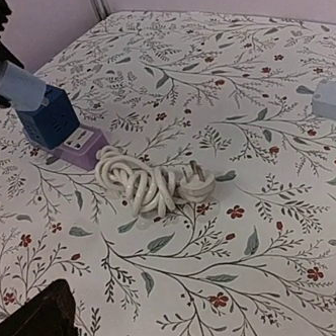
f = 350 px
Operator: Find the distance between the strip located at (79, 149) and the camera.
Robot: Around 41.8 centimetres.
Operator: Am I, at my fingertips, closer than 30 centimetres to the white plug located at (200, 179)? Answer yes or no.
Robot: Yes.
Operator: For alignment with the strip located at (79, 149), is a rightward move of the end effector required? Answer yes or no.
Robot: No.
